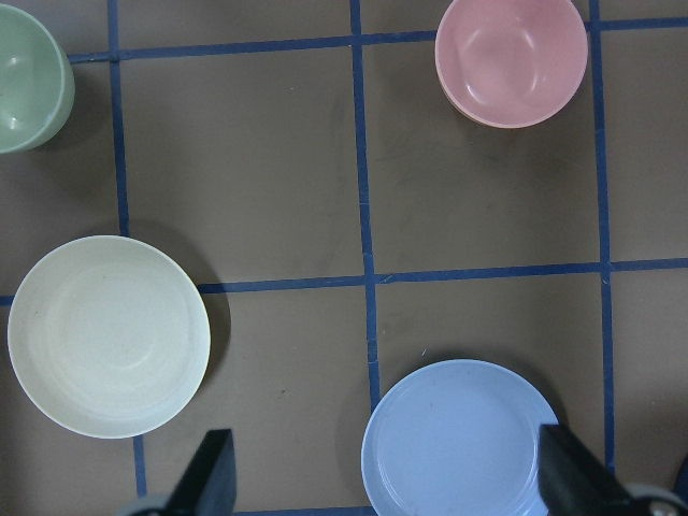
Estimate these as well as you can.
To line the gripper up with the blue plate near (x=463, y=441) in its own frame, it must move sixteen centimetres down.
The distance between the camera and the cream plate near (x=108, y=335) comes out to fifty-one centimetres.
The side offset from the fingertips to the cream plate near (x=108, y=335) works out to twenty-six centimetres left.
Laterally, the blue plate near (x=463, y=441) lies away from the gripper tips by eleven centimetres right.
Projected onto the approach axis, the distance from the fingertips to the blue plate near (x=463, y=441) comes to thirty-four centimetres.
